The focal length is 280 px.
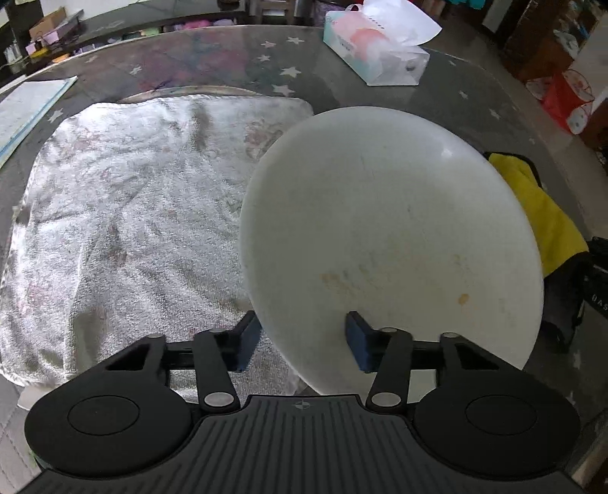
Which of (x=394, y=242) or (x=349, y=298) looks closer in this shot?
(x=349, y=298)

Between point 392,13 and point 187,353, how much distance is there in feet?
1.225

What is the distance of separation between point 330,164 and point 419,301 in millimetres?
114

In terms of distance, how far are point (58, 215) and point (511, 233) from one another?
1.212 ft

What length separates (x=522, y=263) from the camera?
0.171 metres

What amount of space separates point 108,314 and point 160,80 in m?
0.248

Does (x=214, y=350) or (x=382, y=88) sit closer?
(x=214, y=350)

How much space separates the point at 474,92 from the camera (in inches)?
13.29

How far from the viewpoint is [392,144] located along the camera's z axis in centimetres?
21.0

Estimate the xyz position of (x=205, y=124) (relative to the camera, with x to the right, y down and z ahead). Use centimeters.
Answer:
(-8.3, -10.8, 22.0)

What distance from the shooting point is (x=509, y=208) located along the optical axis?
0.186 metres

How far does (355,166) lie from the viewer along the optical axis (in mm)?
206

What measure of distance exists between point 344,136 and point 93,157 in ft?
0.715

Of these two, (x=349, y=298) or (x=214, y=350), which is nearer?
(x=214, y=350)

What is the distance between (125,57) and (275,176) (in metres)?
0.323

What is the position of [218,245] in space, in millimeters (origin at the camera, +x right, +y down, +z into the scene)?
(-55, -2, 181)

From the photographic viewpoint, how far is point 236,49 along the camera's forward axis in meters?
0.281

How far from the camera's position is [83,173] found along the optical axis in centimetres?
18.7

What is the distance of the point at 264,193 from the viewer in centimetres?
15.9

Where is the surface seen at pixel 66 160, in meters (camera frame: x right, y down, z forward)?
(-0.221, -0.082, 0.188)

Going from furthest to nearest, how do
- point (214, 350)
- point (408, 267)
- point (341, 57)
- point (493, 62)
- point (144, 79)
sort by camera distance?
1. point (493, 62)
2. point (341, 57)
3. point (144, 79)
4. point (408, 267)
5. point (214, 350)

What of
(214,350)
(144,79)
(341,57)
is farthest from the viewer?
(341,57)

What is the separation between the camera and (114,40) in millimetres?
1094
